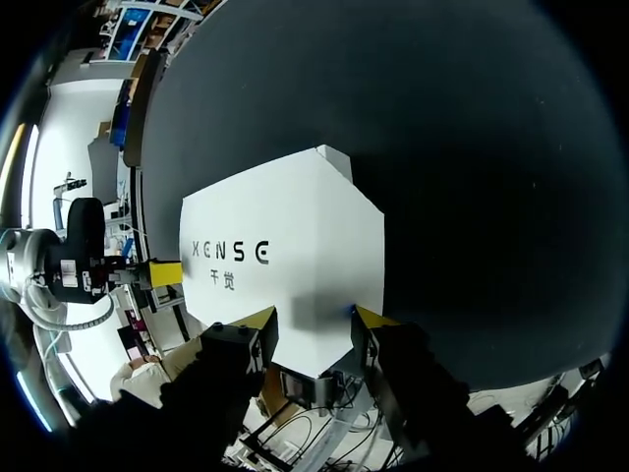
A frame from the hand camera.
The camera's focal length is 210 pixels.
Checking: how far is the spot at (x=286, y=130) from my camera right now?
16.4 cm
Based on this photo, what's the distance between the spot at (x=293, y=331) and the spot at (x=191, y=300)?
15.5 cm
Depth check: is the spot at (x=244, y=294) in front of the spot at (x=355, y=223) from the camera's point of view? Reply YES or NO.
NO
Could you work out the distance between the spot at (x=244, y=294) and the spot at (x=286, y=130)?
14.1 cm
